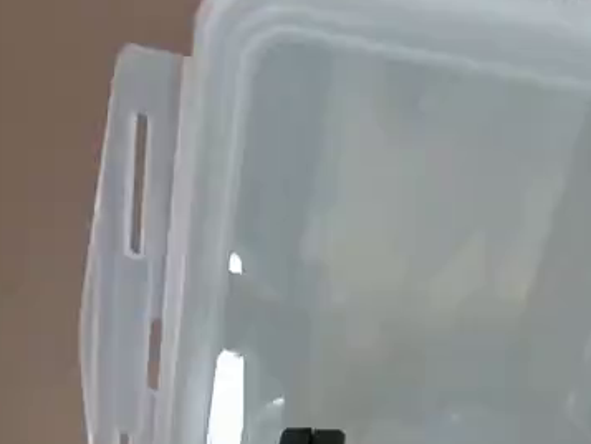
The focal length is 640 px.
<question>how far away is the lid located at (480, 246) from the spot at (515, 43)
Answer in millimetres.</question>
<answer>Approximately 124 millimetres</answer>
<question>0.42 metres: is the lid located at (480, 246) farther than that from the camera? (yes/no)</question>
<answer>No</answer>
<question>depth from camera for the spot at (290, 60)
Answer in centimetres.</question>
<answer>Approximately 23.5 centimetres</answer>
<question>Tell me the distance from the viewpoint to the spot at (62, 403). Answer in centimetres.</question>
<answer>Approximately 32.6 centimetres</answer>
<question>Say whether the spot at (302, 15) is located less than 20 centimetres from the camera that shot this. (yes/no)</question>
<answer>Yes</answer>
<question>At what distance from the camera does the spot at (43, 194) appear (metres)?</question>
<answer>Approximately 0.286 metres</answer>
